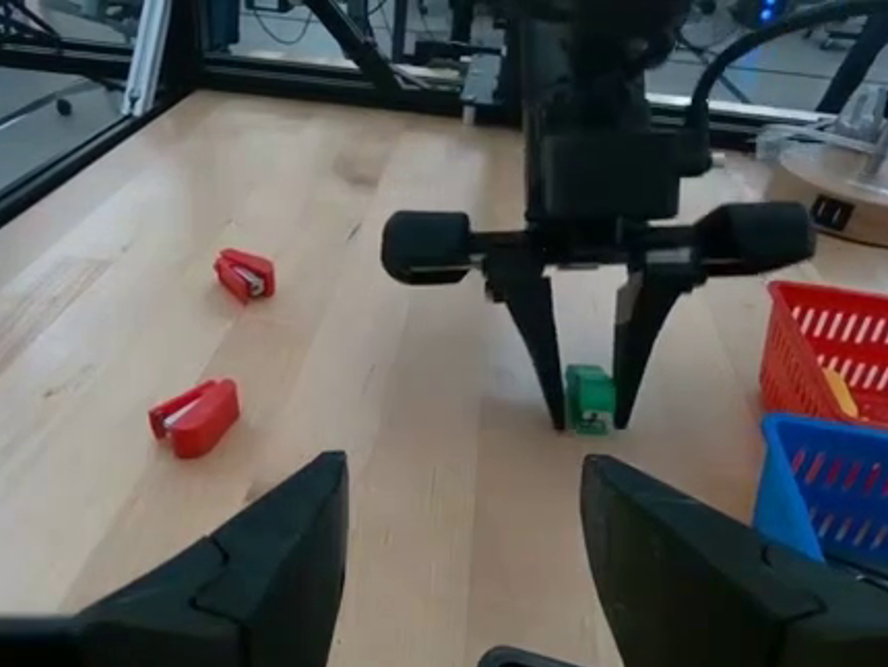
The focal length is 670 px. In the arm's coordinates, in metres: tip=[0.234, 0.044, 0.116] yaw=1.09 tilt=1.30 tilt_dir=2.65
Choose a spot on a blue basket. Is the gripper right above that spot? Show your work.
Blue basket: pixel (868, 488)
Going straight down, the gripper lands: below the picture
Gap right in the picture ~ 0.175 m
Gap up in the picture ~ 0.103 m
Picture right, in the arm's axes = (cos(yaw), sin(yaw)) = (cos(1.09), sin(1.09)) = (0.462, 0.887)
Picture up, in the arm's axes = (-sin(yaw), cos(yaw)) = (-0.887, 0.462)
Move = gap right * picture right + gap up * picture up = 0.175 * (0.462, 0.887) + 0.103 * (-0.887, 0.462) = (-0.011, 0.203) m
Goal = tip + move = (0.234, 0.044) + (-0.011, 0.203) = (0.223, 0.247) m
Length of the move = sqrt((-0.011)**2 + 0.203**2) = 0.203 m
Lined up (within 0.02 m)? 0.203 >= 0.02, so no
